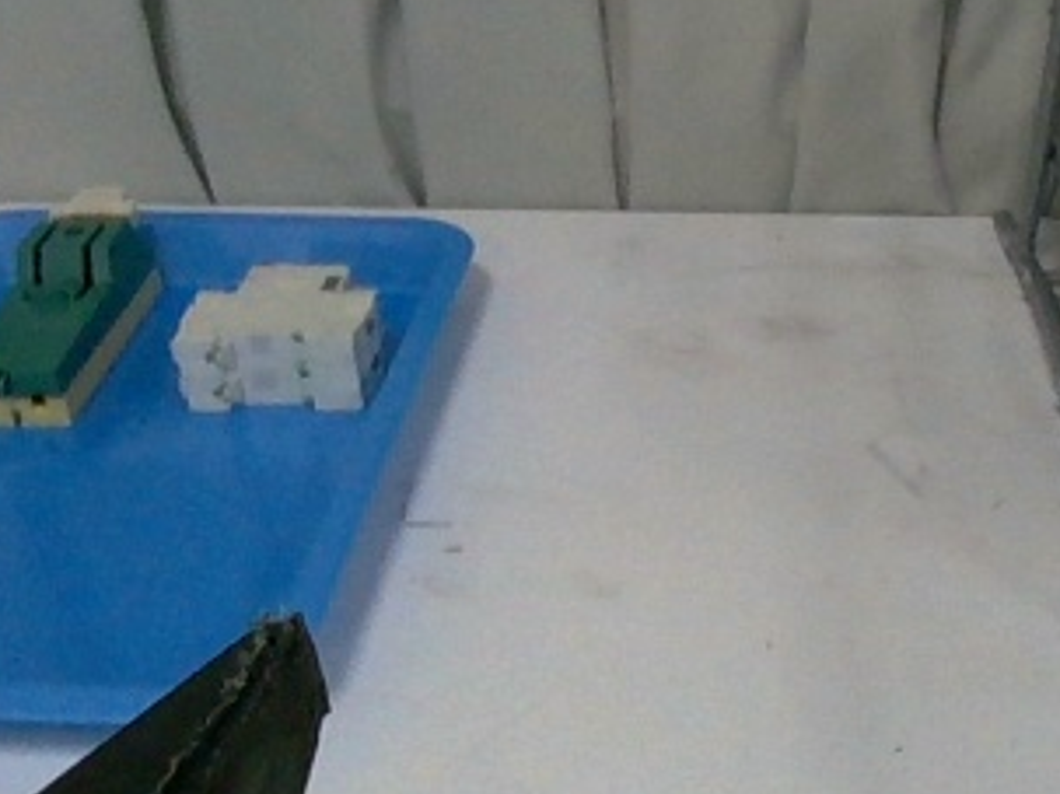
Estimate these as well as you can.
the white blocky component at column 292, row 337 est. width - 85 millimetres.
